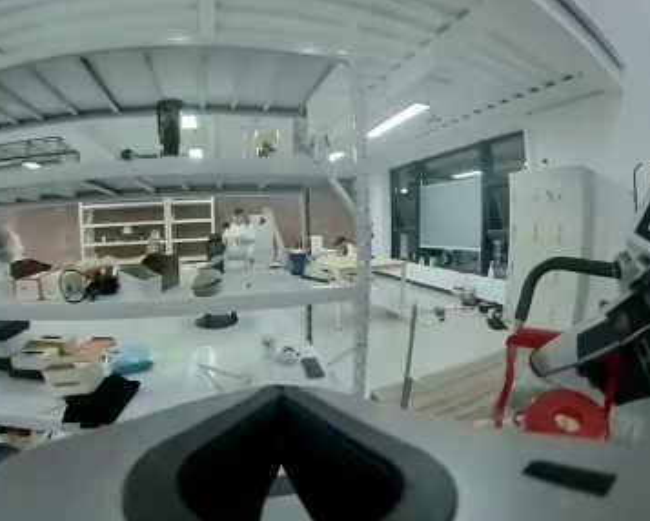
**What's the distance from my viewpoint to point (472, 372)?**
2.0 m.

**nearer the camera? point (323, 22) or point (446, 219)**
Point (323, 22).

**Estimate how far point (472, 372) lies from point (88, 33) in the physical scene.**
4.1 m.

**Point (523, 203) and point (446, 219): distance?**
2.1 m.

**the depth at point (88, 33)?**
1.3 m.

